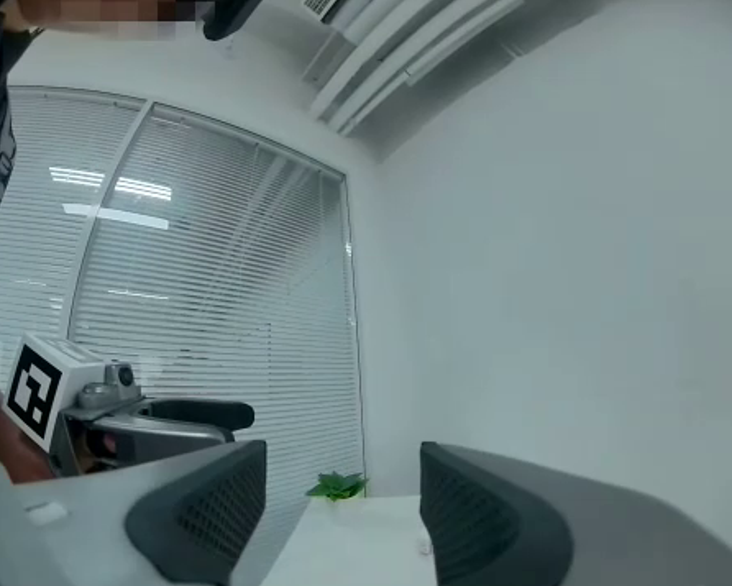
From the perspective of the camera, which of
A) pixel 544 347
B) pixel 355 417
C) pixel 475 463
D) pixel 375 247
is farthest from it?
pixel 375 247

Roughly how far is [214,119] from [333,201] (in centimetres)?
74.1

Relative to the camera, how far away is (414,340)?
1.265 metres

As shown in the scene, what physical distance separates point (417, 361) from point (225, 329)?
90.5 cm

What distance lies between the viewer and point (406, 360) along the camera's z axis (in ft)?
4.191

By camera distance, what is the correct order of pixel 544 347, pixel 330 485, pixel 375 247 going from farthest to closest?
pixel 375 247, pixel 544 347, pixel 330 485

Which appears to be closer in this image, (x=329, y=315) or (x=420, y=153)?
(x=329, y=315)

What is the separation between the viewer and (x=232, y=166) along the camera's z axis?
38.42 inches

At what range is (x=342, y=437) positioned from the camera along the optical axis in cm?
94.8

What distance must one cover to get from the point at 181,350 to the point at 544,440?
130.5 cm

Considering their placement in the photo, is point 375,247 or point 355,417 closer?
point 355,417

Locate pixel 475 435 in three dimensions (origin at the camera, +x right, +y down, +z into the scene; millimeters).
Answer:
(478, 593, 921)

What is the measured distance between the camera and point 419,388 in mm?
1180

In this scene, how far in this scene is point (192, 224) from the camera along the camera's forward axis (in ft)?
2.604

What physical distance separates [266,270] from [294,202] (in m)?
0.403

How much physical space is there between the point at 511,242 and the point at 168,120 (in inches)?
62.49

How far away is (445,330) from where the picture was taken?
1.143 meters

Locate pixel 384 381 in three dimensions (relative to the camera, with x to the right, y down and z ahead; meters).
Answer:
(0.097, 0.430, 1.161)

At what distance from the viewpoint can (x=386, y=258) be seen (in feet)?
4.705

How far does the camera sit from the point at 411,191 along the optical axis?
1455 millimetres

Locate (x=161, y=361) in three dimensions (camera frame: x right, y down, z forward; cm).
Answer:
(-62.9, 20.3, 59.9)

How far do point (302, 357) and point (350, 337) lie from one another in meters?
0.270
